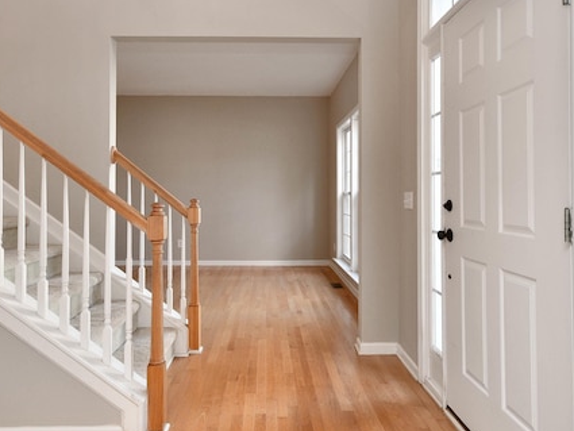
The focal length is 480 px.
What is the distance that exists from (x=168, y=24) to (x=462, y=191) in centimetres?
224

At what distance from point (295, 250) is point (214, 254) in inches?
51.2

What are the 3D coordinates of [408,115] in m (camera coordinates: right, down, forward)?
(0.80, -0.66, 3.17)

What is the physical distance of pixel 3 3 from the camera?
10.5 feet

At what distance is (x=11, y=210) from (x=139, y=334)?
123cm

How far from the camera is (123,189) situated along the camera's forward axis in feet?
24.5

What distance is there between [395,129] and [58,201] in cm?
240

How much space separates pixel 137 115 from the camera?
751cm

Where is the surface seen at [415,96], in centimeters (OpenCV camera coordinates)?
(80, -75, 300)

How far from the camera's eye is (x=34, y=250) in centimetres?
297

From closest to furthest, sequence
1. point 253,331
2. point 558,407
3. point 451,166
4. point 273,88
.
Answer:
point 558,407, point 451,166, point 253,331, point 273,88

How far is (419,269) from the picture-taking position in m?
2.93

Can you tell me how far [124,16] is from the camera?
3228 millimetres

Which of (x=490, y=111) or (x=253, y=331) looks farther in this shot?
(x=253, y=331)

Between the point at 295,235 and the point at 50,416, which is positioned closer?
the point at 50,416

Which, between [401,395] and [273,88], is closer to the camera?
[401,395]

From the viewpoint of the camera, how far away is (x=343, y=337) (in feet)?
12.7

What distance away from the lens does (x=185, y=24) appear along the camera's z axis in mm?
3250

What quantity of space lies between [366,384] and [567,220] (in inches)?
68.4

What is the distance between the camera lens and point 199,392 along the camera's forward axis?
277 cm

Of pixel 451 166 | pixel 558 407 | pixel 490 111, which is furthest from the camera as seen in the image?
pixel 451 166

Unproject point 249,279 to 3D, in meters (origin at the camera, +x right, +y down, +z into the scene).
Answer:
(-0.51, 0.85, 6.56)

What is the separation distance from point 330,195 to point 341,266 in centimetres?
141
